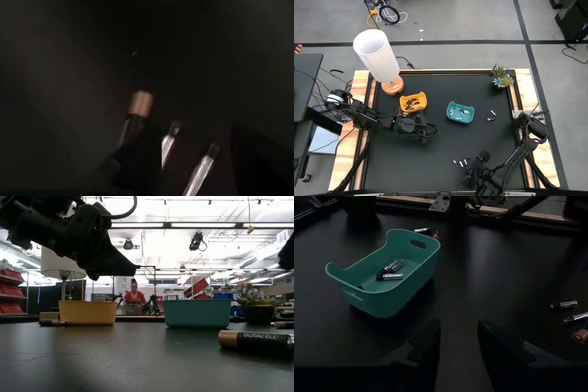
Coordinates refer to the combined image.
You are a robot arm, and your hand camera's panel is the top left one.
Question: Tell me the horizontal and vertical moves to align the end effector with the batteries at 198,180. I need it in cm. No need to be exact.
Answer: right by 1; down by 6

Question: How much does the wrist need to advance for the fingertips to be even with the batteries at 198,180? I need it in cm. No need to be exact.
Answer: 4

